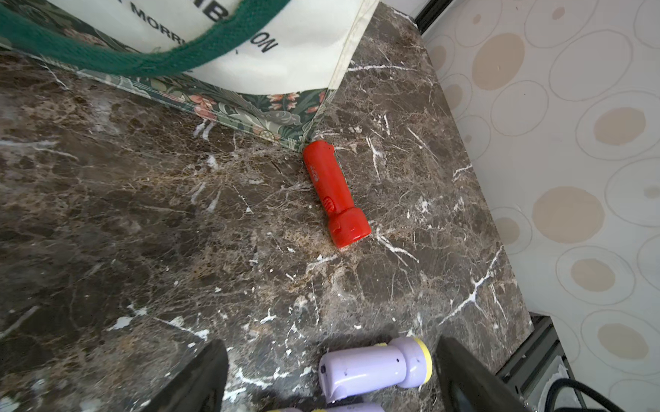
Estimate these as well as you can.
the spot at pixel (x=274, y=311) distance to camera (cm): 24.3
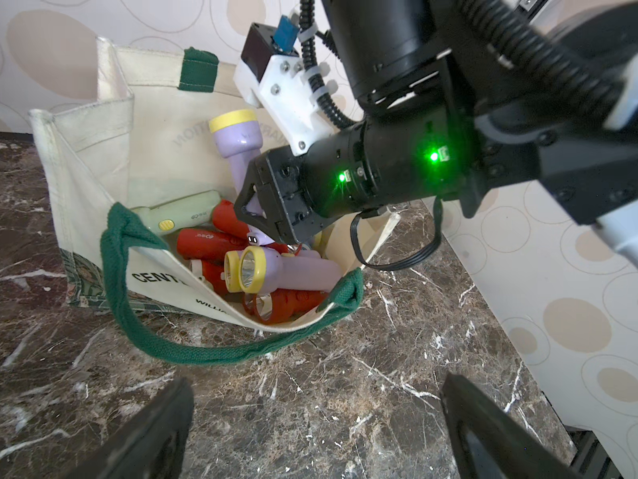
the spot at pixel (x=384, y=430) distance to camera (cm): 37.7
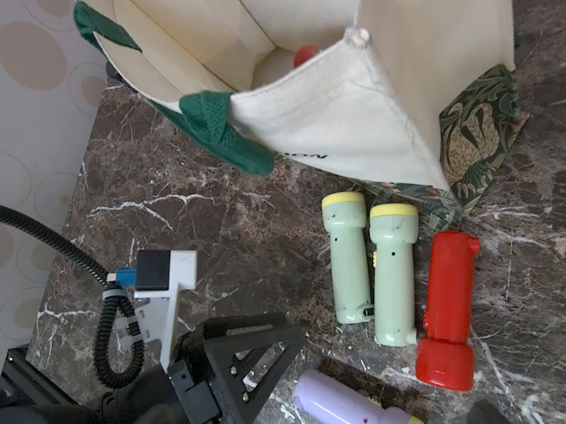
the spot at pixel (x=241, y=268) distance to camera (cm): 43.0
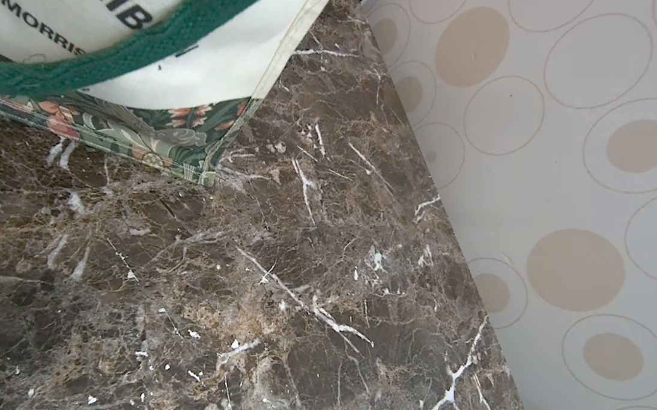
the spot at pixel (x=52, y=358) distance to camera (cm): 19.7
